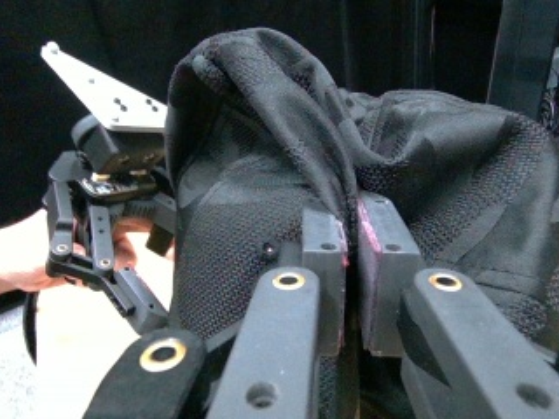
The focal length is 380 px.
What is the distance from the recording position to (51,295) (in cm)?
41.7

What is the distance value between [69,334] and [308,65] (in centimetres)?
35.8

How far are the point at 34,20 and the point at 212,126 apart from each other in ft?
3.539

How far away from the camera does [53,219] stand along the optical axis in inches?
9.05

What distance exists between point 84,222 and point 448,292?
23.3 cm

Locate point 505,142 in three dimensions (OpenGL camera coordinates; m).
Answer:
(0.064, 0.019, -0.101)

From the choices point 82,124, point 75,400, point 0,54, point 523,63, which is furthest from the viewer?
point 523,63

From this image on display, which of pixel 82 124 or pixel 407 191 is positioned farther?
pixel 82 124

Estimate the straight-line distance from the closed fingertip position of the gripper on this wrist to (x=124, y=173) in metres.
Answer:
0.197

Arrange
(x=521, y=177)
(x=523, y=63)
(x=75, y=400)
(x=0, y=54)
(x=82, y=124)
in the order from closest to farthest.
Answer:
(x=521, y=177) → (x=82, y=124) → (x=75, y=400) → (x=0, y=54) → (x=523, y=63)

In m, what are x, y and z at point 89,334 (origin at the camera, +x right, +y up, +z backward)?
(-0.173, -0.115, -0.361)

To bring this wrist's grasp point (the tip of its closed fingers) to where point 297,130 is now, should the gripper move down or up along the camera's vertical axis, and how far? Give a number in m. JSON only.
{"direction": "up", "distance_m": 0.030}

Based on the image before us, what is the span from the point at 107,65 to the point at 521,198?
1.153m

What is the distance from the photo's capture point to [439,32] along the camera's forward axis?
1.303 m

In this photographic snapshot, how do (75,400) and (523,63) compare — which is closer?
(75,400)

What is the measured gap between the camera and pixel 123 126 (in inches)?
9.16

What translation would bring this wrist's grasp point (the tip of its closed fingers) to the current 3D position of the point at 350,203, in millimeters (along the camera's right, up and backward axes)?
(0, 10, 14)

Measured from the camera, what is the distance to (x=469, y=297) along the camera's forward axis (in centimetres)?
6.4

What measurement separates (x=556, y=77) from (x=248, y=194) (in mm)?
1610

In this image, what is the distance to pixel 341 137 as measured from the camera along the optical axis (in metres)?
0.106

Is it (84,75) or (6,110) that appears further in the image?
(6,110)

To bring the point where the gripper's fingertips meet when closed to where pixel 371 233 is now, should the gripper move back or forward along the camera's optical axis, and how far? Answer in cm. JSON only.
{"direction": "back", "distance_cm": 2.6}

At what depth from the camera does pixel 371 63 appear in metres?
1.400

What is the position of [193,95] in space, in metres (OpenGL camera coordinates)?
(-0.027, 0.036, -0.123)

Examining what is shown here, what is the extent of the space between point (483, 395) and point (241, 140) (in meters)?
0.093

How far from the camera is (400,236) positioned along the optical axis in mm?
82

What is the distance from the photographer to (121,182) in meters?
0.259
